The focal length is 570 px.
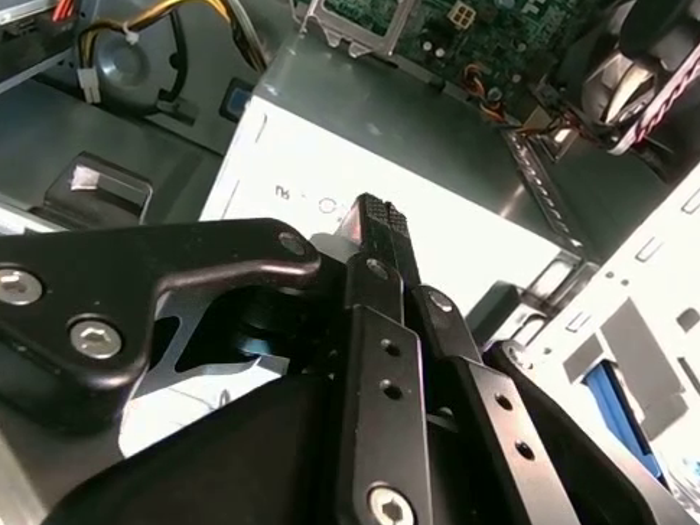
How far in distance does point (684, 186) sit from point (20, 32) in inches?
11.06

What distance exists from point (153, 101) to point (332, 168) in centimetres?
19.0

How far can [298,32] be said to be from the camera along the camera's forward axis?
28.5 cm

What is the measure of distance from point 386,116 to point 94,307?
0.19 m

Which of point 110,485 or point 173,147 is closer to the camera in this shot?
point 110,485

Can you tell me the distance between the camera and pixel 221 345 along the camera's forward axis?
11.0 cm

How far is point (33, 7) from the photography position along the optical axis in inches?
10.26

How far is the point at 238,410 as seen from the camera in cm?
7.9

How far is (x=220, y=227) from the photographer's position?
4.28 inches

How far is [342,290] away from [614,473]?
58mm

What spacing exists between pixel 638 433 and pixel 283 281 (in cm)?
32.8

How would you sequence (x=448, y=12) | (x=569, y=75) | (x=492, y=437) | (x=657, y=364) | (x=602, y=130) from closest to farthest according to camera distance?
(x=492, y=437)
(x=602, y=130)
(x=569, y=75)
(x=448, y=12)
(x=657, y=364)

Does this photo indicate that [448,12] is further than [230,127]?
No

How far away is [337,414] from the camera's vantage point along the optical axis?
0.08m

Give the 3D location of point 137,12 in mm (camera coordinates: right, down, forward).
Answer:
(-119, -140, 317)

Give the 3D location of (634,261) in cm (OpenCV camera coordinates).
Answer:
(10.2, 0.0, 20.5)

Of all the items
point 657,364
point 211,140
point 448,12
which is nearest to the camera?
point 448,12

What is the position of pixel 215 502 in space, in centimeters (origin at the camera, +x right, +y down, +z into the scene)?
(-1.5, 2.7, 6.4)

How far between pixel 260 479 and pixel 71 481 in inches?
0.85

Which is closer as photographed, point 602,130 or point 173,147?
point 602,130

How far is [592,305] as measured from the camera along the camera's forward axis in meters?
0.22

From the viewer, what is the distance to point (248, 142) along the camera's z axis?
201 millimetres

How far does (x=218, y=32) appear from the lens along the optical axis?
32.2 cm
